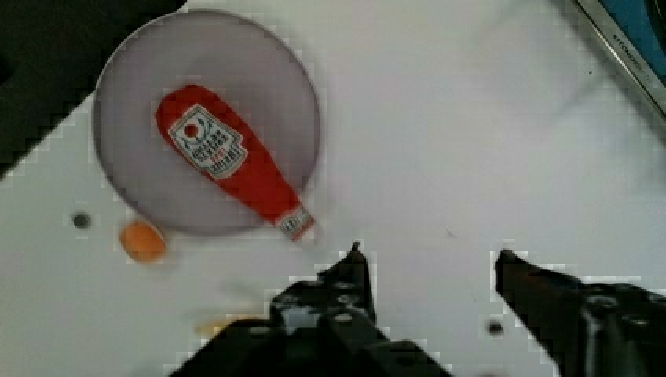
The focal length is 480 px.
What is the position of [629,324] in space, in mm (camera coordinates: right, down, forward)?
(67, 32, 112)

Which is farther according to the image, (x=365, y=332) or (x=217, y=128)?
(x=217, y=128)

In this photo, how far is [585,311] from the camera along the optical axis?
0.410ft

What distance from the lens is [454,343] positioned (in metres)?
0.512

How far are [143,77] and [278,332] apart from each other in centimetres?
43.3

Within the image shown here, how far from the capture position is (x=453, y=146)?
51.3 cm

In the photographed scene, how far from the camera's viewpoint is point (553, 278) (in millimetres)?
149

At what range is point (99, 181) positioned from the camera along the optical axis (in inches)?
20.02

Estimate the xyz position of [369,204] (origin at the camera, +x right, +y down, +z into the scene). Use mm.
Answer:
(31, 22, 515)

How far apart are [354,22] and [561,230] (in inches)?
12.07

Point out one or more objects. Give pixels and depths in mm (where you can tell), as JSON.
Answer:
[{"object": "pale lilac plate", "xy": [142, 63], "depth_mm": 470}, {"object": "ketchup", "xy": [228, 161], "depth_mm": 469}, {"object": "bare white table", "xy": [439, 118]}]

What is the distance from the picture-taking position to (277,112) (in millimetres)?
496

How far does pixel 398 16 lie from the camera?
0.495 m

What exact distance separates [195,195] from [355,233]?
172 millimetres

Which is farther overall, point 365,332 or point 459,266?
point 459,266

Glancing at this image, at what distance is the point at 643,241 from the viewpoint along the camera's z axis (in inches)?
20.34

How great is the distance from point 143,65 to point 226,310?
263 mm
